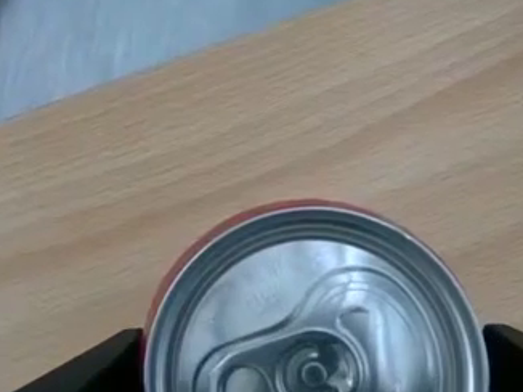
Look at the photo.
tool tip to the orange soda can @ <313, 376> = 1.4 centimeters.
